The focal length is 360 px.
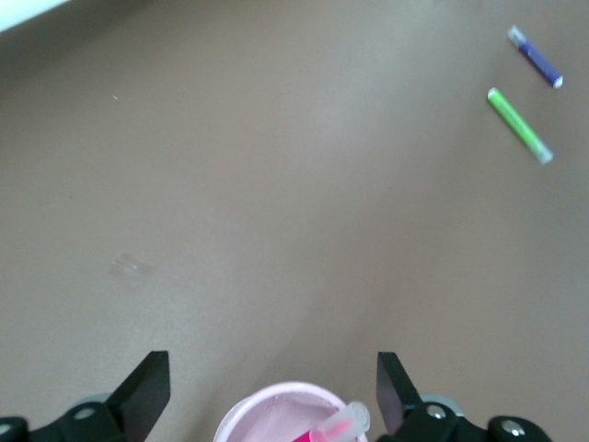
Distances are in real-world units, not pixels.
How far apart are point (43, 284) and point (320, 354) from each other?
23.3cm

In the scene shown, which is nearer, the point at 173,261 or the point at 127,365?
the point at 127,365

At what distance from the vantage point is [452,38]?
1.919 feet

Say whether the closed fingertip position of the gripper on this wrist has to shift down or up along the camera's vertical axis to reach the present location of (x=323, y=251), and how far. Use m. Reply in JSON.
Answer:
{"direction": "up", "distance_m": 0.036}

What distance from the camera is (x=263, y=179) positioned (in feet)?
1.227

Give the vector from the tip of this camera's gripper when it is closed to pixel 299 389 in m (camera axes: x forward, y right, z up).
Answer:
(0.041, 0.012, -0.033)

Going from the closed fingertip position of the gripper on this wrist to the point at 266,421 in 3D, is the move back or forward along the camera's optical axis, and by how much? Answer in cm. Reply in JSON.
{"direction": "forward", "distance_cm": 7.2}

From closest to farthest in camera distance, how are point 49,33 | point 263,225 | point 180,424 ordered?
1. point 180,424
2. point 263,225
3. point 49,33

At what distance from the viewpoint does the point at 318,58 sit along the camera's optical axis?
1.580ft

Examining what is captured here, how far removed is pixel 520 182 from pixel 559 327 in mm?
188

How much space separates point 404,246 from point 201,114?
0.263 metres

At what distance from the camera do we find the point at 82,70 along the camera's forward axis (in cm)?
38.0

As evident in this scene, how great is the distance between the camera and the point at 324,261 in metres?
0.349

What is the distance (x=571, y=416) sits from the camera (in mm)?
338

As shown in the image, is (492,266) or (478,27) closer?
(492,266)

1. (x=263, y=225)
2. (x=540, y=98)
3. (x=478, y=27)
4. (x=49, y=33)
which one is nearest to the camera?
(x=263, y=225)

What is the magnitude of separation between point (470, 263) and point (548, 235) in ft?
0.438

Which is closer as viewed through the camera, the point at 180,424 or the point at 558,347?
the point at 180,424

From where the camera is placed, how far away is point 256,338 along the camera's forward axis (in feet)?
0.990

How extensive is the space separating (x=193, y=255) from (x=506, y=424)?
0.271 m

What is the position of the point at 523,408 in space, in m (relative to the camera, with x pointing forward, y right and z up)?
(0.330, 0.211, -0.171)

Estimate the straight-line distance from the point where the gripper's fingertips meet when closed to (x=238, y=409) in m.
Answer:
0.065

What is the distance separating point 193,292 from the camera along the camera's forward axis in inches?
12.06

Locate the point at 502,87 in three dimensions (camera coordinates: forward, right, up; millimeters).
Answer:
(556, 323, 217)

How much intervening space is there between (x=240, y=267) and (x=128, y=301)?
9.7 centimetres

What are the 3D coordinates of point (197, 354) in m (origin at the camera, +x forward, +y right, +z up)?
(0.286, -0.080, -0.104)

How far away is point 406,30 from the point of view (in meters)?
0.561
